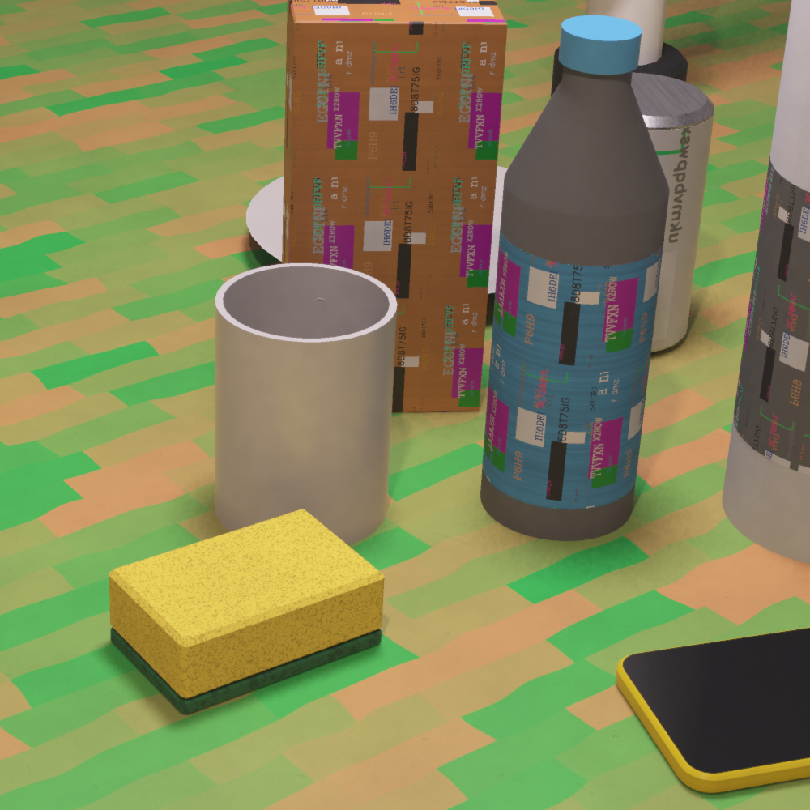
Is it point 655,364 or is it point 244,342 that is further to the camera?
point 655,364

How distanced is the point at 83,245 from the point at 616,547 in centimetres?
37.2

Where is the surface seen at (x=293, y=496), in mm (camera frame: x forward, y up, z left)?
(813, -36, 44)

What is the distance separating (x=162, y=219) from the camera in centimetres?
110.6

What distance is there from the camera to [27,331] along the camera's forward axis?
983mm

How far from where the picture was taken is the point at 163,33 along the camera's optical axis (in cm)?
137.6

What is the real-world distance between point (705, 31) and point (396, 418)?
613 mm

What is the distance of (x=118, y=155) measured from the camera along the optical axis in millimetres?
1184

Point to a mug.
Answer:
[304,397]

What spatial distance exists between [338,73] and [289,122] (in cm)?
3.6

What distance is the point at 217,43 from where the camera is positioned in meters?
1.36

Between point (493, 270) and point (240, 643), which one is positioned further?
point (493, 270)

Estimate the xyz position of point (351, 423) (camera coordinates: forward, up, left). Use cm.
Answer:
(80.4, -0.7, 2.1)

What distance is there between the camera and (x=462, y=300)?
0.91 m

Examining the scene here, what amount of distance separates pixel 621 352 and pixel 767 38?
0.69 metres

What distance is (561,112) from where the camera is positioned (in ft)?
2.55

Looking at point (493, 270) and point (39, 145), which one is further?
point (39, 145)

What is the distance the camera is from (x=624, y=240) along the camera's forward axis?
78.1 centimetres

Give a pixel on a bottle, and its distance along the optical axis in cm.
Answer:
(575, 298), 78.9 cm
